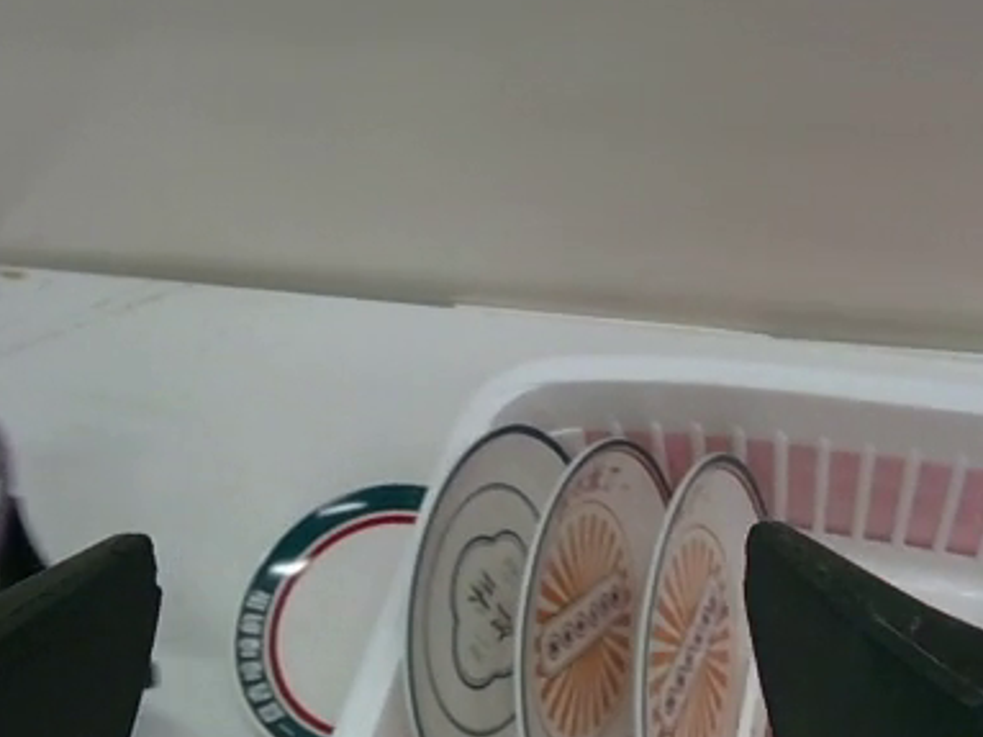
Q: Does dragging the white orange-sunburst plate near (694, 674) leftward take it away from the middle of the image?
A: No
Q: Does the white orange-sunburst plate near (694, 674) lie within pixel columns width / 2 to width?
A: Yes
